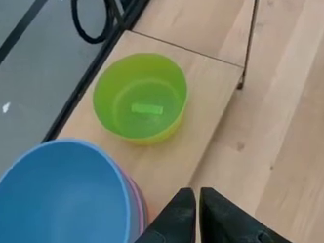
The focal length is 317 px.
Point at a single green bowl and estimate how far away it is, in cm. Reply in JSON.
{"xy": [140, 96], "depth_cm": 44.1}
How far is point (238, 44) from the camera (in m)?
0.51
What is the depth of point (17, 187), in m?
0.30
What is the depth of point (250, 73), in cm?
49.1
